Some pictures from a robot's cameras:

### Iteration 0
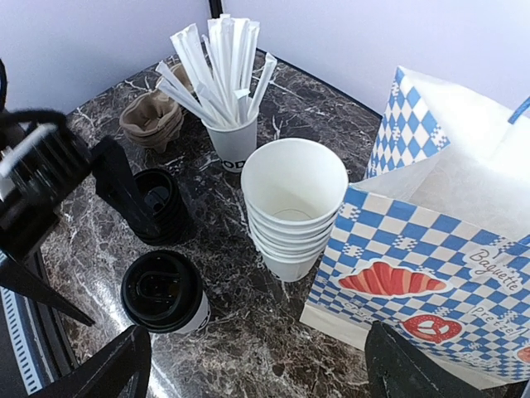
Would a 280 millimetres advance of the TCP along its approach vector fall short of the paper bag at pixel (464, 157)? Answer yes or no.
No.
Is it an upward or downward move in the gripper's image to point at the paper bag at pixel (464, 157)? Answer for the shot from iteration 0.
up

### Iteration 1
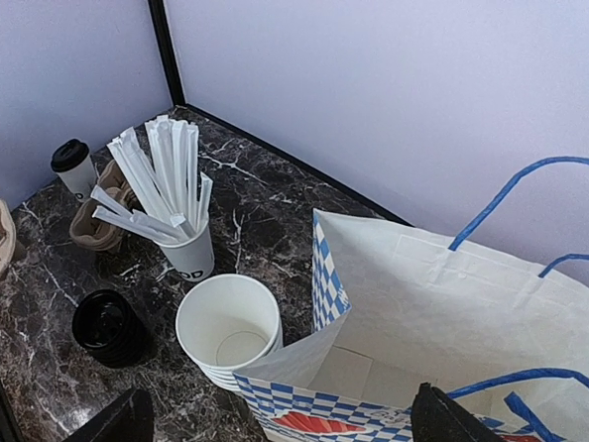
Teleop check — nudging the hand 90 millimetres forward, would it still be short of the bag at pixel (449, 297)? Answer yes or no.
Yes.
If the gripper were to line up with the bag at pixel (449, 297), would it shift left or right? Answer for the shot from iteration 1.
right
